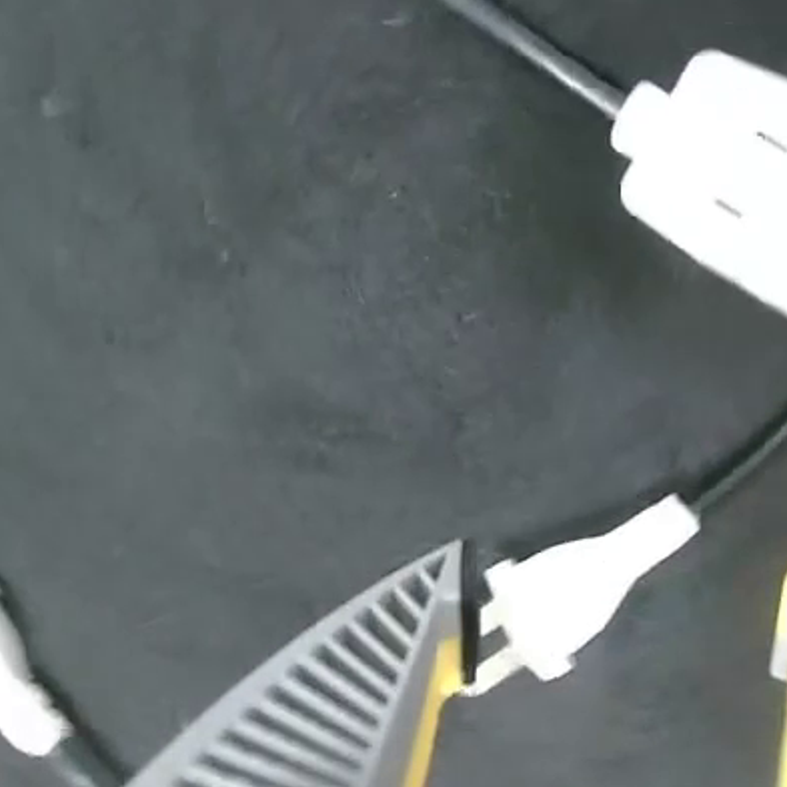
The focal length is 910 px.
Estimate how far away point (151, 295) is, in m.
0.189
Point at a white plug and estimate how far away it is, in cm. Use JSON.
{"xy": [555, 599], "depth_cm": 17.3}
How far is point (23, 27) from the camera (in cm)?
18.4
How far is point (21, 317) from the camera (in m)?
0.195
